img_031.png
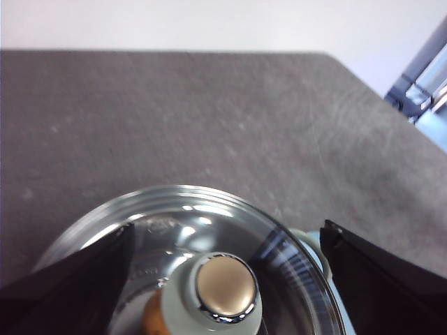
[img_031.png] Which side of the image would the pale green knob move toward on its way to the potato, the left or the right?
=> left
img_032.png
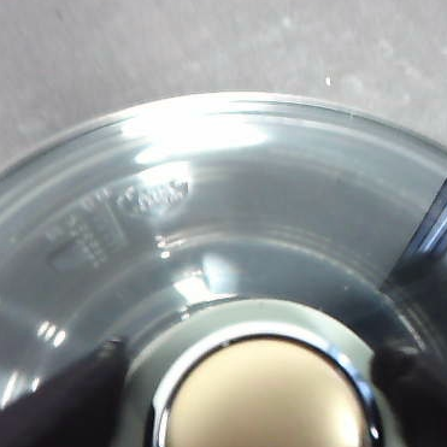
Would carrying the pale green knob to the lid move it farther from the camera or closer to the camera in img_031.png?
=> farther
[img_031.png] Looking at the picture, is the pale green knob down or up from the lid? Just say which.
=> down
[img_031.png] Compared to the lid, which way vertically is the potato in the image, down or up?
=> down
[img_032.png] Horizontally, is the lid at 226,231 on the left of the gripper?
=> yep
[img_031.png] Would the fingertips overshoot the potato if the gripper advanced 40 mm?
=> nope
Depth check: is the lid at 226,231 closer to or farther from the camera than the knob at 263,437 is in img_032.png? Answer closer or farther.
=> farther
